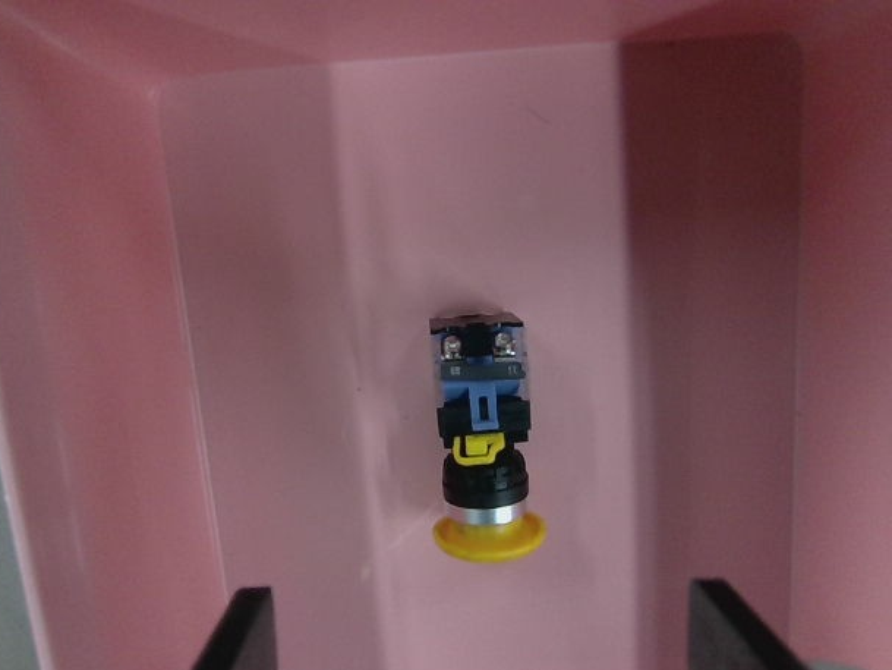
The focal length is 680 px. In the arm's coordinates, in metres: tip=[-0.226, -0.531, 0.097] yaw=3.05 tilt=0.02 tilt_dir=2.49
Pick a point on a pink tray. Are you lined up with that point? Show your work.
Pink tray: at (103, 368)
Spot straight below the gripper: (461, 511)
Gap right in the picture ≈ -0.102 m
Gap up in the picture ≈ 0.052 m
Picture right, in the arm's axes = (cos(yaw), sin(yaw)) = (cos(3.05), sin(3.05)) = (-0.996, 0.091)
Picture up, in the arm's axes = (-sin(yaw), cos(yaw)) = (-0.091, -0.996)
Move = gap right × picture right + gap up × picture up = -0.102 × (-0.996, 0.091) + 0.052 × (-0.091, -0.996) = (0.097, -0.061) m
New position = tip + move = (-0.226, -0.531) + (0.097, -0.061) = (-0.129, -0.592) m
Distance to move = √(0.097² + (-0.061)²) = 0.115 m
Lined up (within 0.02 m)? 0.115 ≥ 0.02, so no
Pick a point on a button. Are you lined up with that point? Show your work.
Button: at (489, 447)
Spot straight below the gripper: (461, 511)
Gap right in the picture ≈ 0.009 m
Gap up in the picture ≈ 0.022 m
Picture right, in the arm's axes = (cos(yaw), sin(yaw)) = (cos(3.05), sin(3.05)) = (-0.996, 0.091)
Picture up, in the arm's axes = (-sin(yaw), cos(yaw)) = (-0.091, -0.996)
Move = gap right × picture right + gap up × picture up = 0.009 × (-0.996, 0.091) + 0.022 × (-0.091, -0.996) = (-0.011, -0.021) m
New position = tip + move = (-0.226, -0.531) + (-0.011, -0.021) = (-0.237, -0.552) m
Distance to move = √((-0.011)² + (-0.021)²) = 0.024 m
Lined up (within 0.02 m)? 0.024 ≥ 0.02, so no
